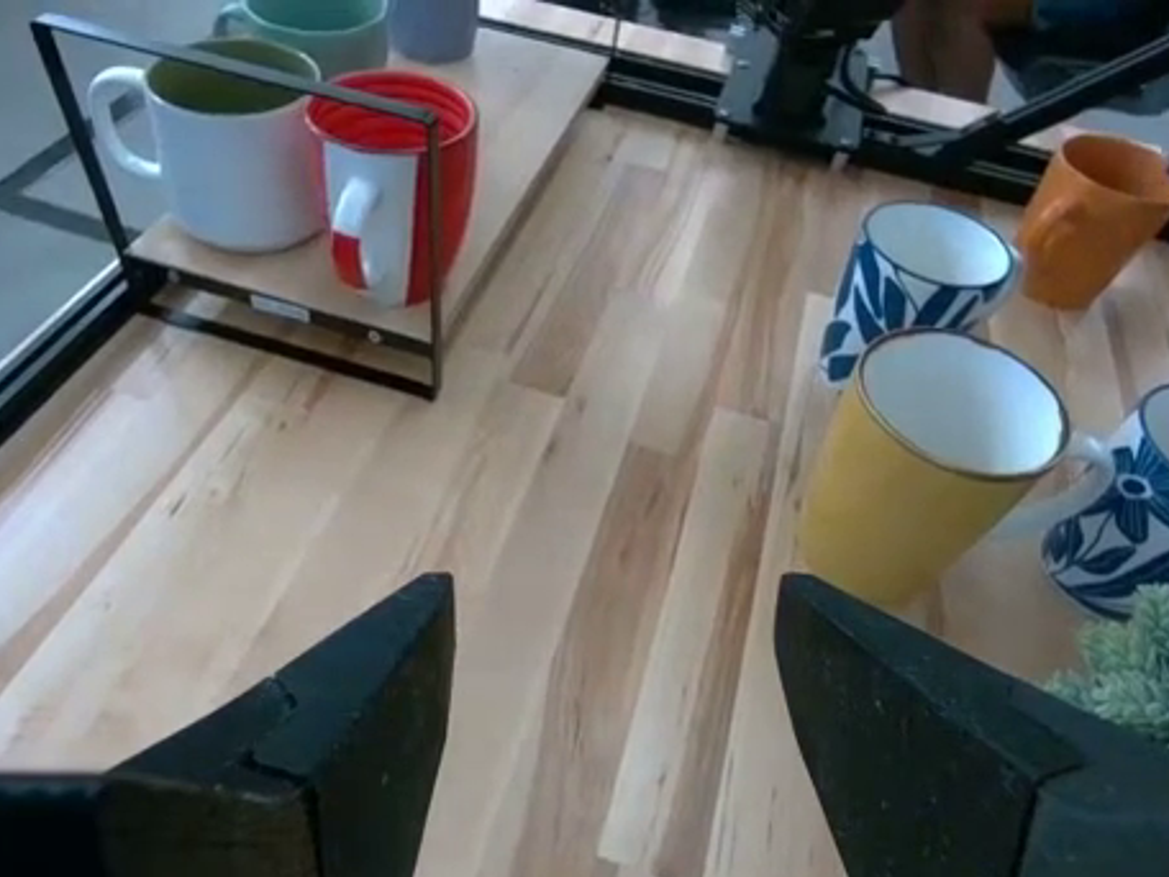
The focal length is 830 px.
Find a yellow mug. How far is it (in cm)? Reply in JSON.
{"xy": [947, 434], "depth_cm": 39.0}
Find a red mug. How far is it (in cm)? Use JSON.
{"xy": [378, 165], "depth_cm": 39.3}
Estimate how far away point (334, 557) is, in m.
0.421
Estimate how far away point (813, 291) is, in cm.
60.7
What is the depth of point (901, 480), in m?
0.362
